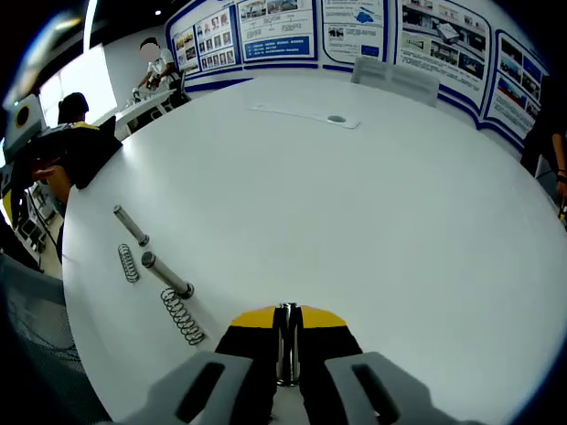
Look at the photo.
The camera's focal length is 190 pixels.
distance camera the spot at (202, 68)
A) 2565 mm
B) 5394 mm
A

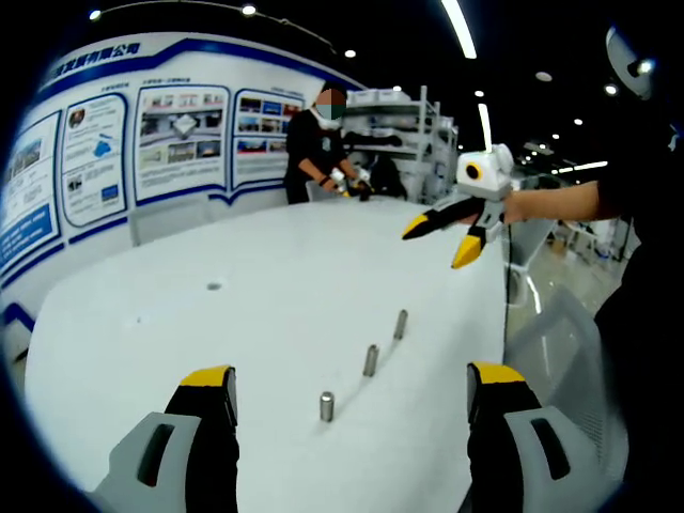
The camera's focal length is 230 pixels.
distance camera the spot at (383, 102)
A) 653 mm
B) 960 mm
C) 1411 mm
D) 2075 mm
D

